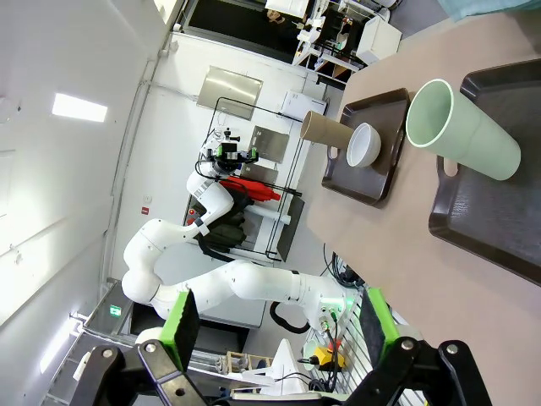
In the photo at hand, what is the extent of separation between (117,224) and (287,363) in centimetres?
372.7

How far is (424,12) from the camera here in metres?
2.170

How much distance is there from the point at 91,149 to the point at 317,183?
8.854ft

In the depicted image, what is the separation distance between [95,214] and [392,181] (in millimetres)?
3566

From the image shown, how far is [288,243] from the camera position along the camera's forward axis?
14.188 feet

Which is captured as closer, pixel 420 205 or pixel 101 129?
pixel 420 205

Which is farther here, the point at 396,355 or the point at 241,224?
the point at 241,224

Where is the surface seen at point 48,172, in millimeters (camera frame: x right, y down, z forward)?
(-1950, -319, 2143)

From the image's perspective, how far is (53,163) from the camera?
218.8 centimetres

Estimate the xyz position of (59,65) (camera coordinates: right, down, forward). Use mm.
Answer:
(-1731, -1164, 1851)

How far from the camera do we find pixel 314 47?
2.842 m

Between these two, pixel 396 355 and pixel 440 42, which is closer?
pixel 396 355

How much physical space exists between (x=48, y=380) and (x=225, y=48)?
4876 millimetres

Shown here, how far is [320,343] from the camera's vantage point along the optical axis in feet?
3.126

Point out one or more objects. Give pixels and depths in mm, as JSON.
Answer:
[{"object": "green cup", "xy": [461, 131], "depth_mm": 280}]

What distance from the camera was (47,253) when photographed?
7.660 feet

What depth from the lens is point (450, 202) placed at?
0.447m

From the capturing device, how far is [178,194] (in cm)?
413.8
